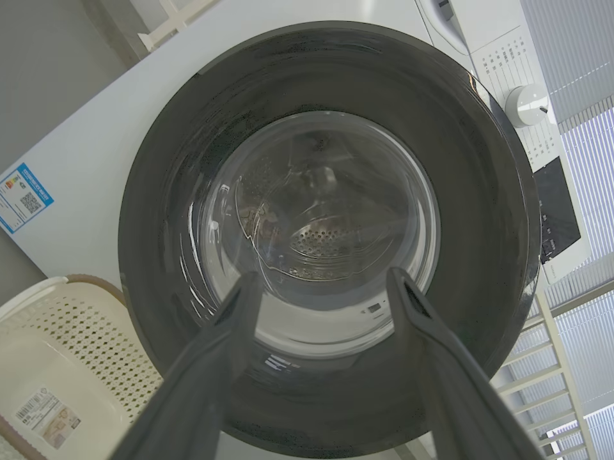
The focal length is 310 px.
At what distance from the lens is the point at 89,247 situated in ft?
1.578

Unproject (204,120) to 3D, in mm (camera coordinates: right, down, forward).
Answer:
(-121, -130, 376)

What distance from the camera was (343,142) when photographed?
0.394 metres

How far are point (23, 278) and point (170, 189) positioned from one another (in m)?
0.309

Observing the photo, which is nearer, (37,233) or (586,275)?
(37,233)

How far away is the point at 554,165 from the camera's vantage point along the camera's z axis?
0.406m

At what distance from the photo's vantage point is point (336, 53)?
0.322 m

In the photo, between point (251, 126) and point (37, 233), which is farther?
point (37, 233)

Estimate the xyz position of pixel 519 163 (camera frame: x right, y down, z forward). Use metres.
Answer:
(0.193, -0.060, 0.266)

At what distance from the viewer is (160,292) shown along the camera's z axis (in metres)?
0.384

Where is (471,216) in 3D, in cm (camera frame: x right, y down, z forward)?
(16.8, -1.3, 30.7)

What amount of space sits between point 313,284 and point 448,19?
398 mm

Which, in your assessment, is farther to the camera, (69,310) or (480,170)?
(69,310)

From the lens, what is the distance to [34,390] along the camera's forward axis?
17.24 inches

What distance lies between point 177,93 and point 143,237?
0.176m

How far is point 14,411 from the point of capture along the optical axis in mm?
406

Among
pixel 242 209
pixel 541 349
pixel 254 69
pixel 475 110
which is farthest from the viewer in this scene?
pixel 541 349

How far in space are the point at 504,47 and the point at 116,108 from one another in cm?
48.9

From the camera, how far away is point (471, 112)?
0.280 meters

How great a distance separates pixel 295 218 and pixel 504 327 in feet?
0.960

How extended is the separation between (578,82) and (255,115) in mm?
1252

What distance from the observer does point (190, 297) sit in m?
0.399

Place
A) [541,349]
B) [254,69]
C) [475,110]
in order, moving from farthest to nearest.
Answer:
[541,349] → [254,69] → [475,110]
